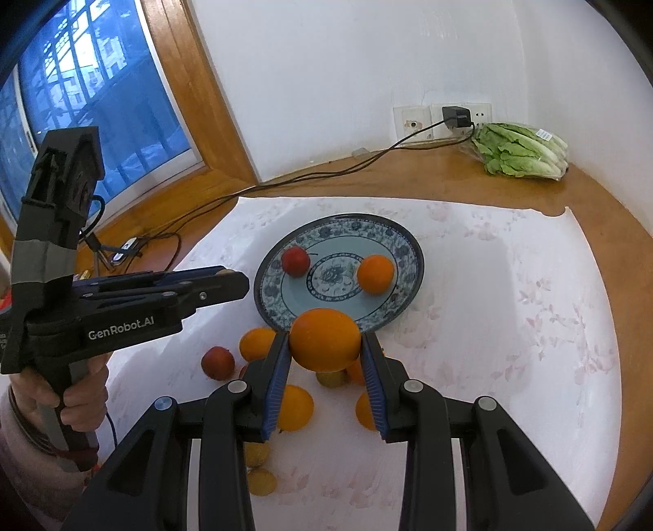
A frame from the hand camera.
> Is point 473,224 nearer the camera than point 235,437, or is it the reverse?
Point 235,437 is closest.
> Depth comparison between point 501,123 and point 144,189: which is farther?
It would be point 144,189.
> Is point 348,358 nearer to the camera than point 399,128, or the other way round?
Point 348,358 is closest.
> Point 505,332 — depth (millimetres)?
I'd estimate 170 millimeters.
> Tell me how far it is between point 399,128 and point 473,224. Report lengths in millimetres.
~332 millimeters
